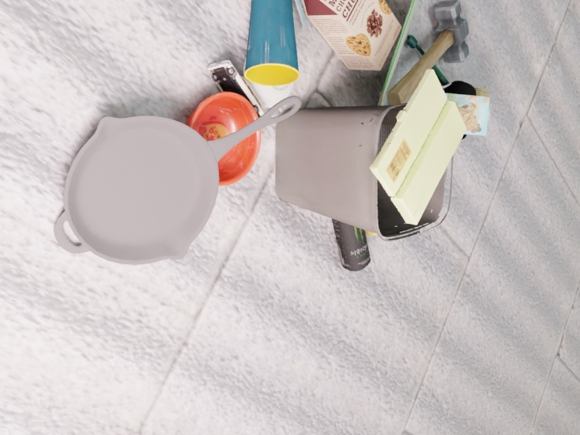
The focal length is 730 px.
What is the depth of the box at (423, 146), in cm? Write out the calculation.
Edges: (430, 69), (412, 224)
True size parallel to the image plane ≈ 22.3 cm
Apparent size = √((430 - 412)² + (224 - 69)²) = 156 px
Depth = focal length × true size / apparent size = 730 × 22.3 / 156 = 104.4 cm
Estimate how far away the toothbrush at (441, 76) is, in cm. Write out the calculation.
Edges: (406, 37), (449, 83)
True size parallel to the image plane ≈ 12.3 cm
Apparent size = √((449 - 406)² + (83 - 37)²) = 63 px
Depth = focal length × true size / apparent size = 730 × 12.3 / 63 = 142.5 cm
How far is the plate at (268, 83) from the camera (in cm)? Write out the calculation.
Edges: (244, 76), (299, 76)
True size parallel to the image plane ≈ 8.3 cm
Apparent size = 299 - 244 = 55 px
Depth = focal length × true size / apparent size = 730 × 8.3 / 55 = 110.2 cm
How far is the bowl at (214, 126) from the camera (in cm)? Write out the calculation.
Edges: (207, 97), (248, 172)
True size parallel to the image plane ≈ 11.9 cm
Apparent size = √((248 - 207)² + (172 - 97)²) = 85 px
Depth = focal length × true size / apparent size = 730 × 11.9 / 85 = 102.2 cm
